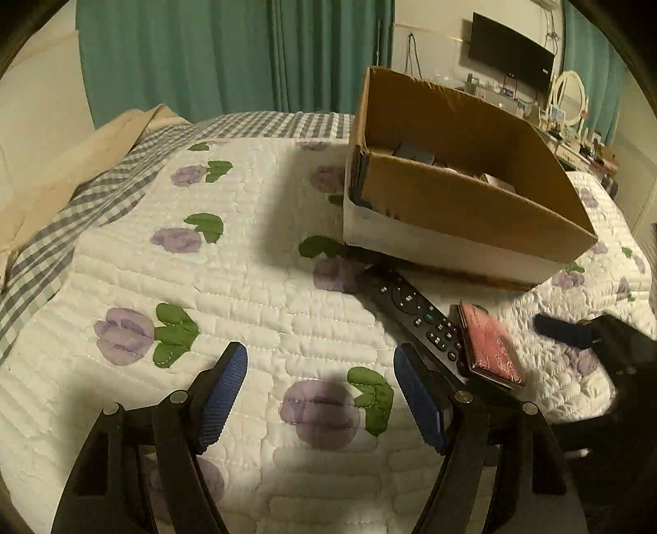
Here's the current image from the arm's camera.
Which is at a greater distance from the camera, the cardboard box at (464, 205) or pixel (421, 336)? Answer: Pixel (421, 336)
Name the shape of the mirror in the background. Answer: Oval
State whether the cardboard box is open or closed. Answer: Open at the top
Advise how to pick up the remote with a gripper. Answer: Grip it gently across its narrow sides, avoiding pressure on the buttons.
